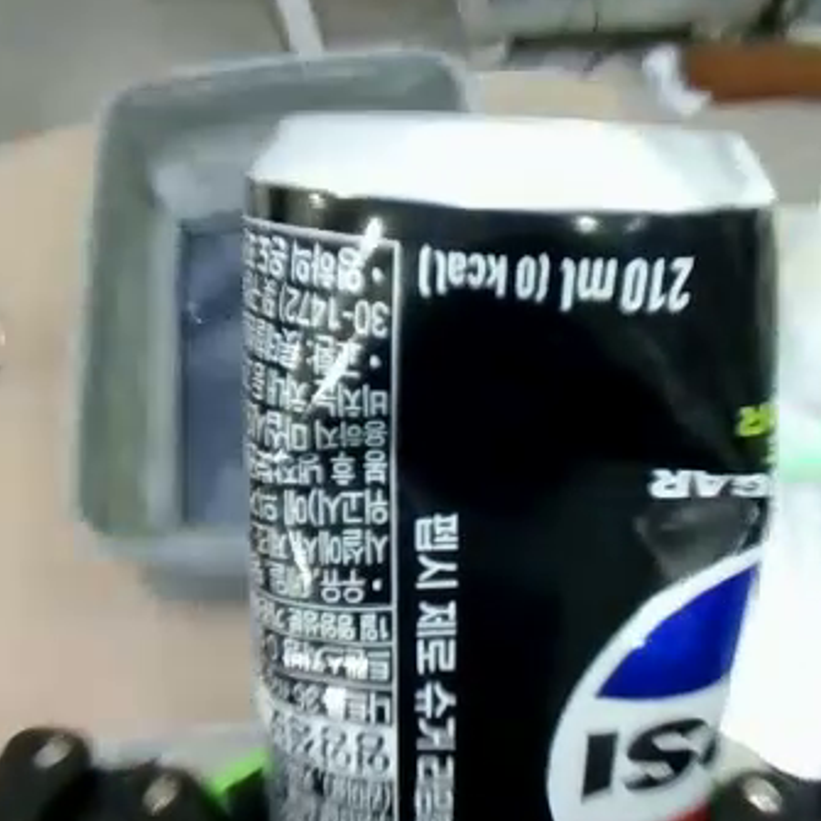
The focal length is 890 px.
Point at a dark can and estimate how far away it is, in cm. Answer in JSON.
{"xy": [508, 319], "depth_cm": 7.5}
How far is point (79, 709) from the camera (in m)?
0.482
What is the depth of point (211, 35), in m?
1.849
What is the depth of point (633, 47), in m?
1.723
